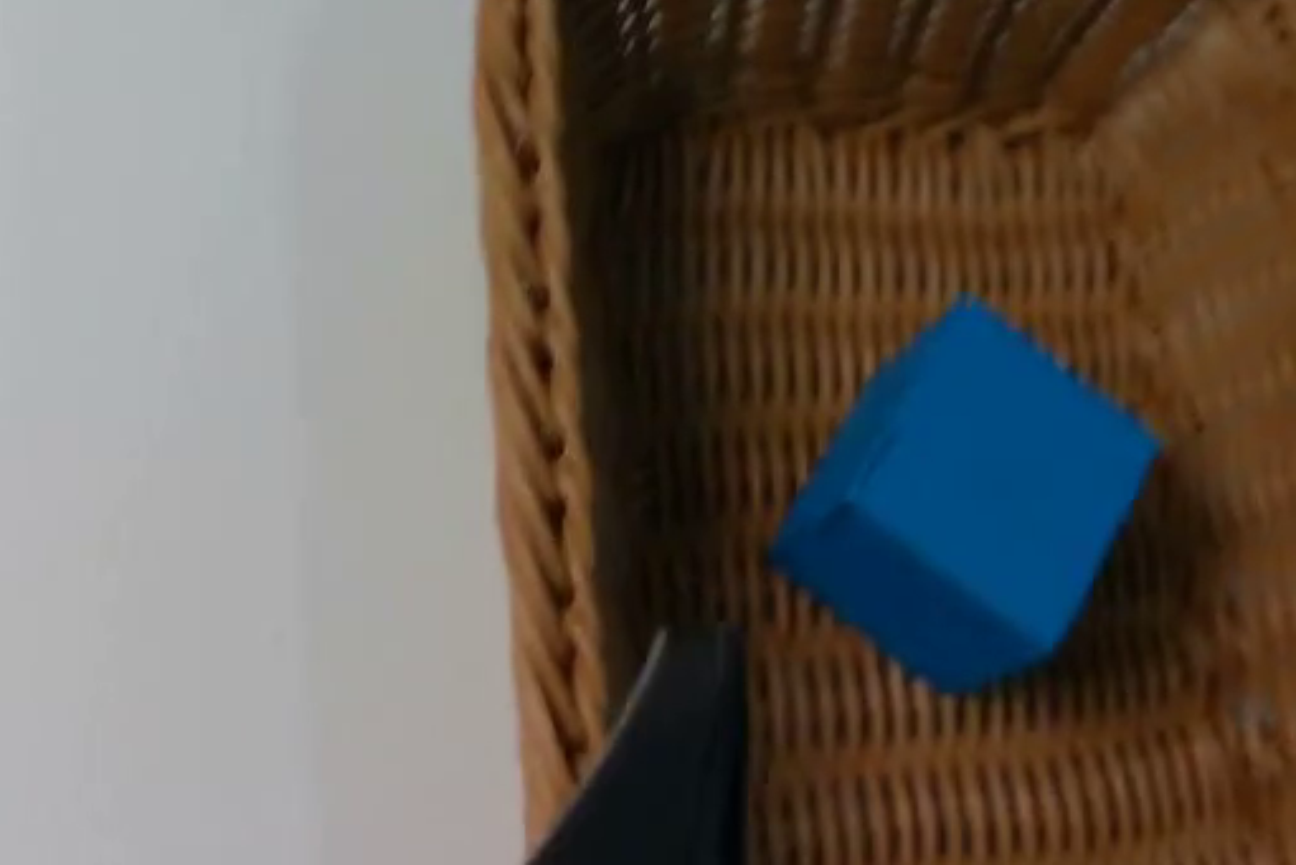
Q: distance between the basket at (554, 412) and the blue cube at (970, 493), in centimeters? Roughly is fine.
8

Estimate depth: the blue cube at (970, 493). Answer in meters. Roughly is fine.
0.30

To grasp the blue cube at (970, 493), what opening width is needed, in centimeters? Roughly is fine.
6

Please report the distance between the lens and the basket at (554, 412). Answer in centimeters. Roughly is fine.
28

